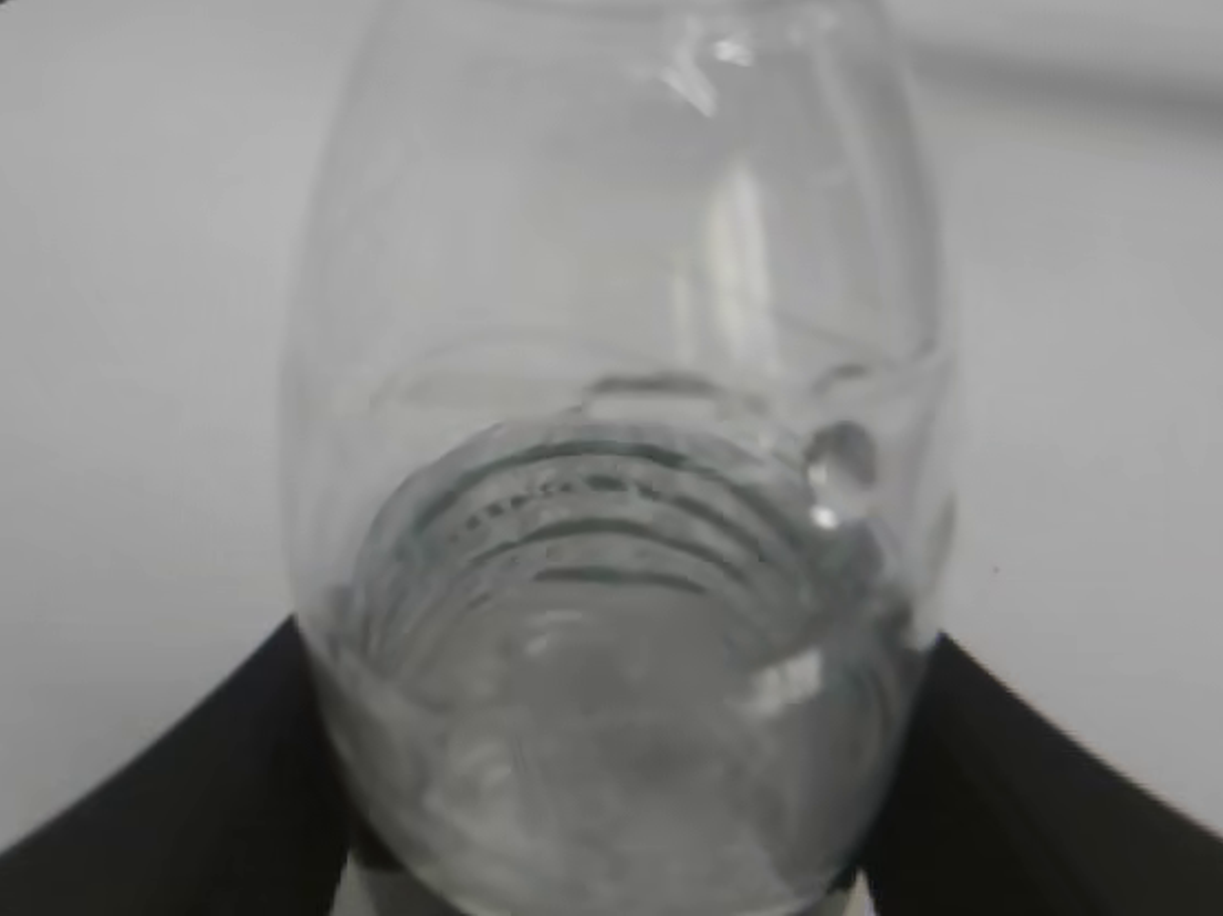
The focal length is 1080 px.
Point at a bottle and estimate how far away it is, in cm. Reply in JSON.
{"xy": [615, 408], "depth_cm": 25.0}
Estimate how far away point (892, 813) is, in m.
0.098
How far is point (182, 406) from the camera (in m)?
0.249
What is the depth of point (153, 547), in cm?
21.7
